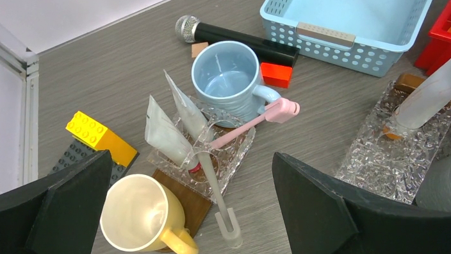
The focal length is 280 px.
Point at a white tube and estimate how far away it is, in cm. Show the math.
Pixel: (434, 90)
Edge pixels: (424, 80), (445, 105)
Size in the image = sqrt((445 - 424)^2 + (105 - 80)^2) = 33 px
Real size: about 3.0 cm
Depth = focal length * real size / size in the image = 280 * 3.0 / 33 = 25.5 cm
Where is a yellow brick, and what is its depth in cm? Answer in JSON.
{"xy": [97, 138], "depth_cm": 37.7}
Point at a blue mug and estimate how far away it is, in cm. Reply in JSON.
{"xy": [229, 77], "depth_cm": 44.6}
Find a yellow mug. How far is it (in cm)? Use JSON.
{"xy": [138, 212], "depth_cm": 36.3}
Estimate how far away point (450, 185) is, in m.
0.282
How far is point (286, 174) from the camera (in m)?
0.127
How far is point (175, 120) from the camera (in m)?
0.356
